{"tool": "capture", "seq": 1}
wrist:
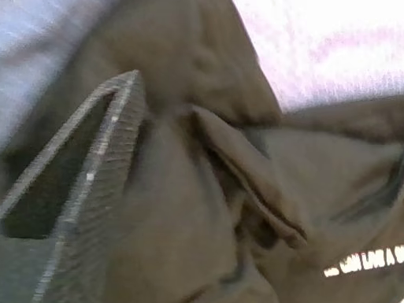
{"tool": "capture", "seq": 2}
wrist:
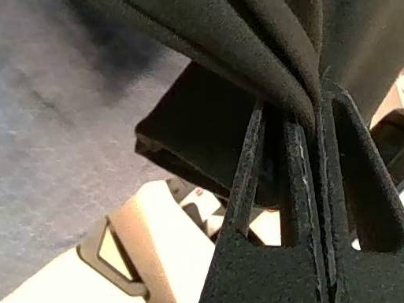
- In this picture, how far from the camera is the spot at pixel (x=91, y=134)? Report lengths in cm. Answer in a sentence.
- The spot at pixel (x=91, y=134) sits about 19.8 centimeters away.
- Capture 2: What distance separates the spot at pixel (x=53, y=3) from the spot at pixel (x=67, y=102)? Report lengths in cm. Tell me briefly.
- Around 3.6 centimeters.
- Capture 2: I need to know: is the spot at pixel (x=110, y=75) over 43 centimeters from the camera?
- no
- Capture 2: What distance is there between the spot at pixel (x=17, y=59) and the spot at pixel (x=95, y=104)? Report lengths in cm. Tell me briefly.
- roughly 3.2 centimeters
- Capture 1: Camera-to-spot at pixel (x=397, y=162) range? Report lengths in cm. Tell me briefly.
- Depth: 29.7 centimeters.
